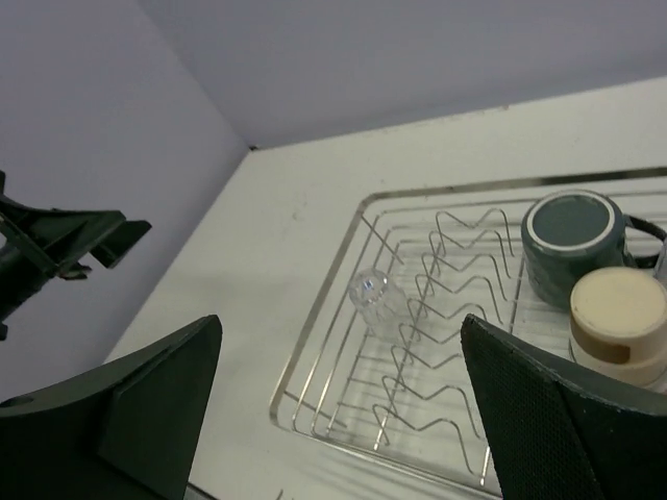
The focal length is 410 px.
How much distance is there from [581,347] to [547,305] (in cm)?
11.6

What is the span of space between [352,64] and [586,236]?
594 millimetres

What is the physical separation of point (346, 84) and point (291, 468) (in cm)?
69.8

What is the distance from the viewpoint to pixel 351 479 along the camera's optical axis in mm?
431

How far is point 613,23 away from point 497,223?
12.94 inches

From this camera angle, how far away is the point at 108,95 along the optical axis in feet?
2.696

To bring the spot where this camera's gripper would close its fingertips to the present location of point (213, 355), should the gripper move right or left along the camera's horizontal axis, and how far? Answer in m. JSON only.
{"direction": "left", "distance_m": 0.042}

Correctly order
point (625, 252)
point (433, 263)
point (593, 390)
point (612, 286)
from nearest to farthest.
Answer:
point (593, 390)
point (612, 286)
point (625, 252)
point (433, 263)

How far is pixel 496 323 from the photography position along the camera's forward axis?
1.522ft

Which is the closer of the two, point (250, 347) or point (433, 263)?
point (433, 263)

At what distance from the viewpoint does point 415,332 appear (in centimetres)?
50.6

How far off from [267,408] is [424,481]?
0.229 metres

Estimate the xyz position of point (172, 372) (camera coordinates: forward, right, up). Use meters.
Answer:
(0.107, -0.045, -0.030)

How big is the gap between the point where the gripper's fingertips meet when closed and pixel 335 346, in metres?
0.415

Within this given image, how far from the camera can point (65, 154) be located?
2.519ft

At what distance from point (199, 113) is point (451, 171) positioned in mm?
657

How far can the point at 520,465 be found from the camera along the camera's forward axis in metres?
0.097

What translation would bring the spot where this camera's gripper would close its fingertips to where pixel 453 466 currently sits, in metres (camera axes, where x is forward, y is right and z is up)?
(0.244, 0.110, -0.185)

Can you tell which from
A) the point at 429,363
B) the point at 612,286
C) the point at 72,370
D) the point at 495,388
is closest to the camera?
the point at 495,388

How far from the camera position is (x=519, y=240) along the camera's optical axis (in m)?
0.514

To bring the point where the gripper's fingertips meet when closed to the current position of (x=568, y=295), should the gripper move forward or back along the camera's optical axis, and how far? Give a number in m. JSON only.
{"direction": "forward", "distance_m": 0.237}

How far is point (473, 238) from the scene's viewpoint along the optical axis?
1.813 feet

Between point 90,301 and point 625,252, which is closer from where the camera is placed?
point 625,252

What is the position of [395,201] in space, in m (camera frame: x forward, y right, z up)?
(0.674, 0.088, 0.090)

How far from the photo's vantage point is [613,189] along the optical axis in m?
0.497

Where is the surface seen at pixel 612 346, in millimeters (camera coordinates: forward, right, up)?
(302, 201, -67)

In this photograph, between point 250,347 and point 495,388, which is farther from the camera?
point 250,347
